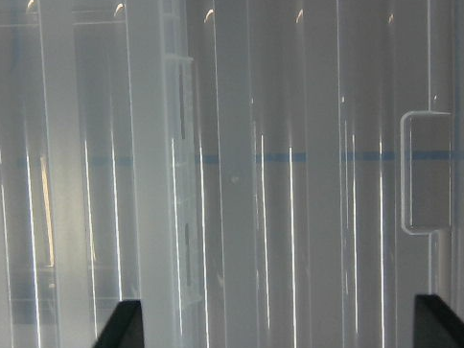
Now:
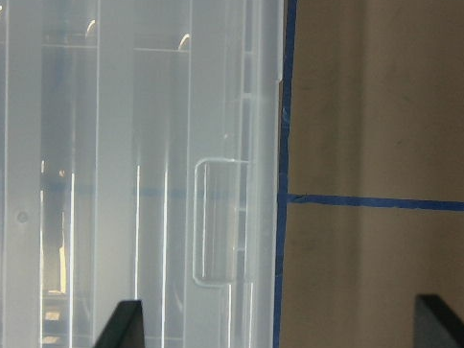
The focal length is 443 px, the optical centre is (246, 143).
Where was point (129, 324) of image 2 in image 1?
on the gripper
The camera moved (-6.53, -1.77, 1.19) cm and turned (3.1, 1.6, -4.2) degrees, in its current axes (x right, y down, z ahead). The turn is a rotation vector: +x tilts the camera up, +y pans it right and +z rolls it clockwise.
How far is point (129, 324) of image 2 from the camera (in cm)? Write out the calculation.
Match in image 1: it moves with the camera, so can't triangulate
Depth by eye ~ 12.9 cm
